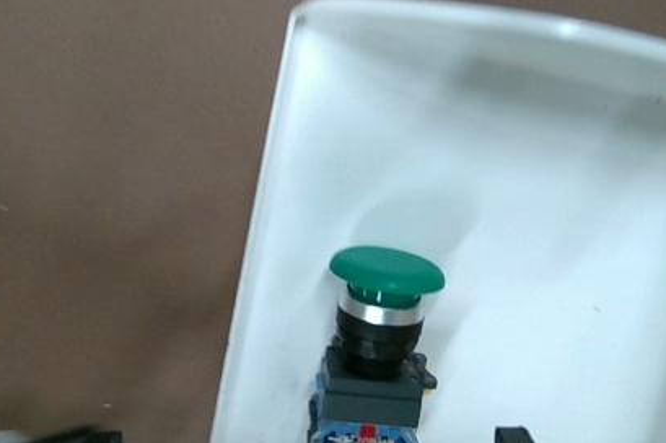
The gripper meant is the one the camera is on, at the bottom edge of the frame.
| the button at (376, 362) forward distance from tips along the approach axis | 2.0 inches |
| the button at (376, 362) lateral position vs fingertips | 0.8 inches to the right |
